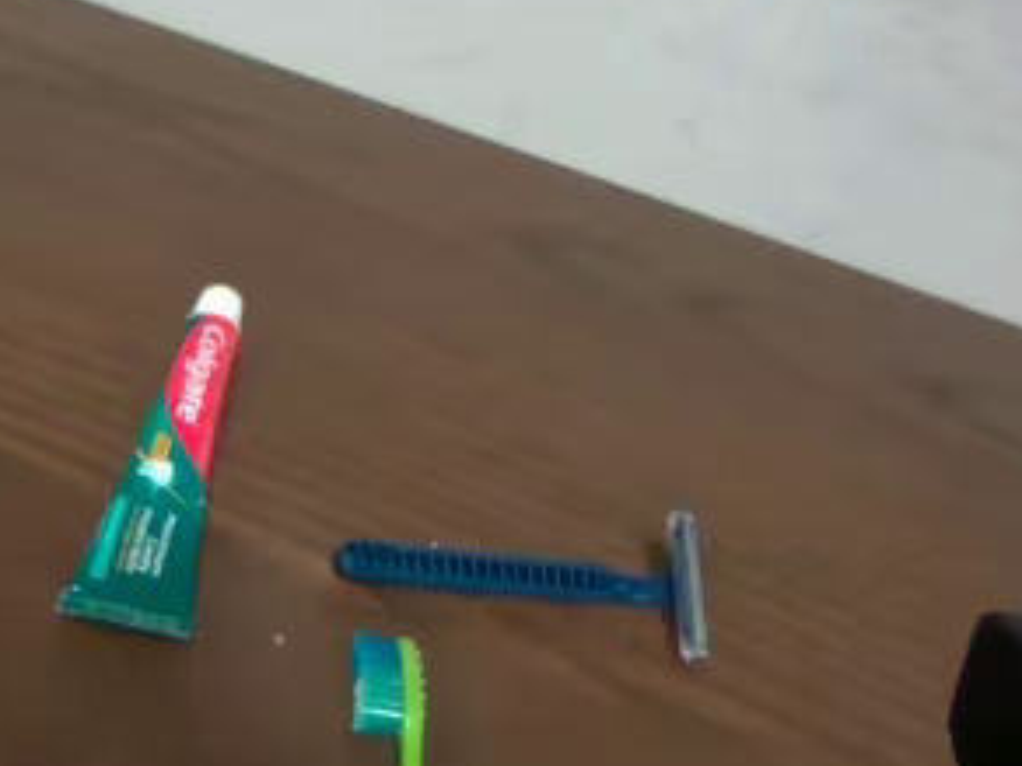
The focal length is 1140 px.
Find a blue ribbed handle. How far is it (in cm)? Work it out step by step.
Pixel: (425, 568)
Edges: (334, 559), (668, 591)
Apparent size = √((668 - 334)² + (591 - 559)²) = 336 px
True size ≈ 10.6 cm
Distance = focal length × true size / apparent size = 1140 × 10.6 / 336 = 36.0 cm
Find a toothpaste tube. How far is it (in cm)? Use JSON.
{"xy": [127, 589], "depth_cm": 29.6}
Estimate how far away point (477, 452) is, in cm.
39.6
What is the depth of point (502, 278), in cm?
50.3
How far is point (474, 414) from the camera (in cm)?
41.5
